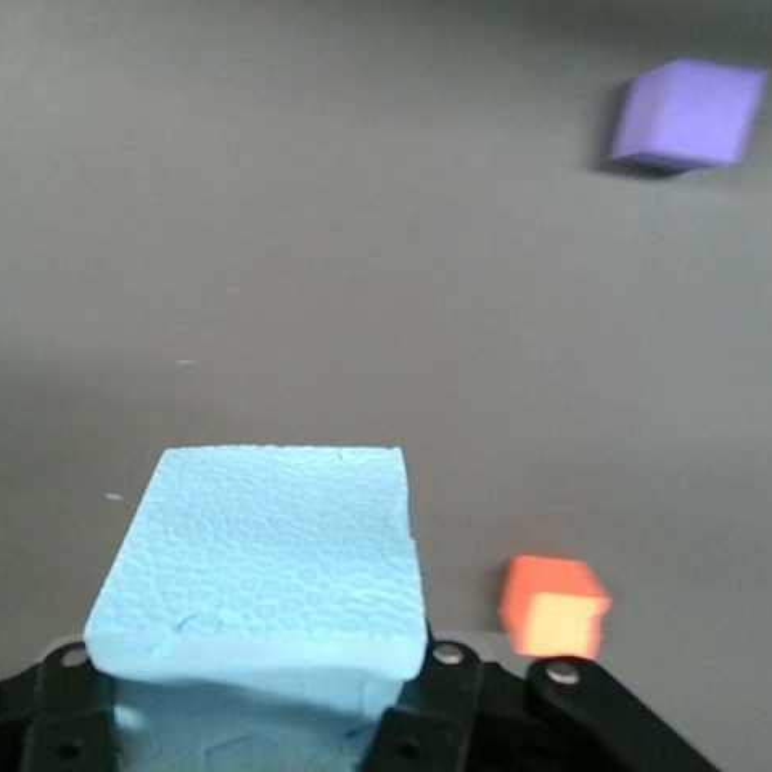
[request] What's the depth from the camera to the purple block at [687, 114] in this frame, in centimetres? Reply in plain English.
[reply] In this image, the depth of the purple block at [687, 114] is roughly 42.3 centimetres.
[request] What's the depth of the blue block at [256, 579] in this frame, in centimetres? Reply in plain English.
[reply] In this image, the depth of the blue block at [256, 579] is roughly 11.0 centimetres.
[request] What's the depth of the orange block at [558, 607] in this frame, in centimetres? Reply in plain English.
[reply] In this image, the depth of the orange block at [558, 607] is roughly 52.5 centimetres.
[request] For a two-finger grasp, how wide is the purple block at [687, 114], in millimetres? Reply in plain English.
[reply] Width-wise, the purple block at [687, 114] comes in at 92 millimetres.
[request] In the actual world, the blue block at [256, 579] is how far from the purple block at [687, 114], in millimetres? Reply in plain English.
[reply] A string stretched from the blue block at [256, 579] to the purple block at [687, 114] would measure 469 millimetres.
